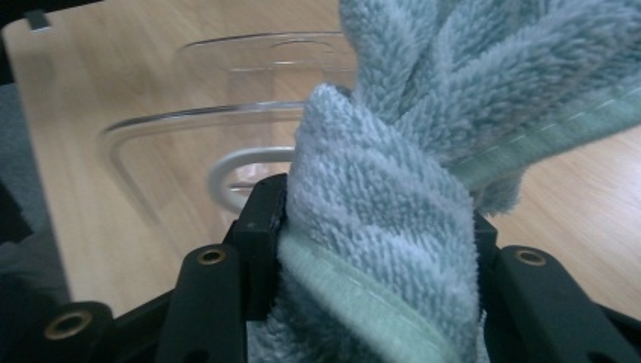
**Pixel (x=492, y=285) and pixel (x=182, y=176): which is further from the camera?**
pixel (x=182, y=176)

**What's the range from the camera to pixel (x=145, y=313)?**
about 2.4 inches

**What is the distance between pixel (x=170, y=53) and pixel (x=492, y=285), measured point to point?**
about 15.7 inches

